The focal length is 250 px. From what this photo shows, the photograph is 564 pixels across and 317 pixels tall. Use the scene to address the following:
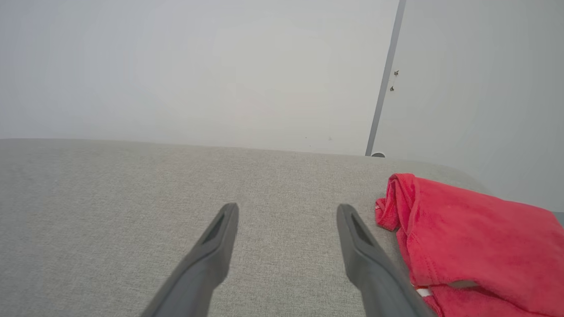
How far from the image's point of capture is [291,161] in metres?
0.43

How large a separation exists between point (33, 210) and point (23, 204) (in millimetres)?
24

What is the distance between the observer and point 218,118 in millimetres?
672

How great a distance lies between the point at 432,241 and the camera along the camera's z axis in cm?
23.7

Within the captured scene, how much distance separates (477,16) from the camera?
1.834 ft

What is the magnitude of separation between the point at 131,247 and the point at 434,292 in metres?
0.29

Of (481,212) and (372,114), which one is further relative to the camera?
(372,114)

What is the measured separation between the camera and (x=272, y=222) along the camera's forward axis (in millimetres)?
292

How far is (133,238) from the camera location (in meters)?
0.27

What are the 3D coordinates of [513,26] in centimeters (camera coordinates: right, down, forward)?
(53.4, -30.7, 55.8)

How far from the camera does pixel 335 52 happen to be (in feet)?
1.96

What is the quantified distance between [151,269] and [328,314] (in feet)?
0.56

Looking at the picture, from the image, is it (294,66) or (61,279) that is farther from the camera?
(294,66)

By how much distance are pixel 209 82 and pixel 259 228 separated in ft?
1.53

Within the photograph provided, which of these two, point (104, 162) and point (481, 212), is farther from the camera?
point (104, 162)

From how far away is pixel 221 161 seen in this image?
42.1cm

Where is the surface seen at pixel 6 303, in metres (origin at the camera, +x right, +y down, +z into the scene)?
(-0.244, 0.128, 0.203)
